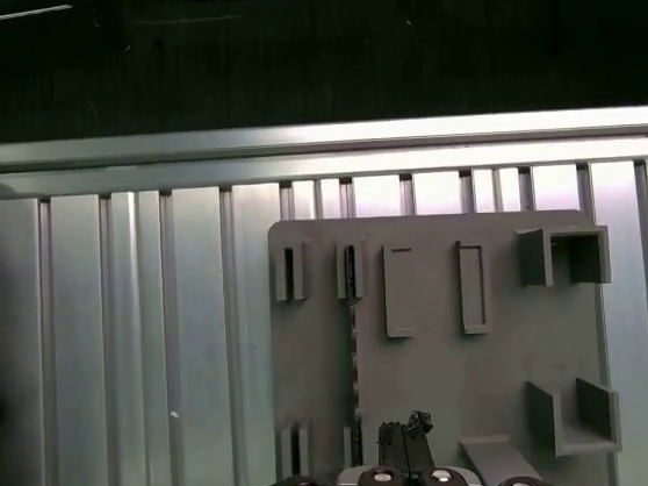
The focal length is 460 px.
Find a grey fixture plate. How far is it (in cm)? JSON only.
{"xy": [466, 344], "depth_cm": 29.1}
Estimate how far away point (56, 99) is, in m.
1.098
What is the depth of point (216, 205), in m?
0.299
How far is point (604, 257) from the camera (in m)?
0.259
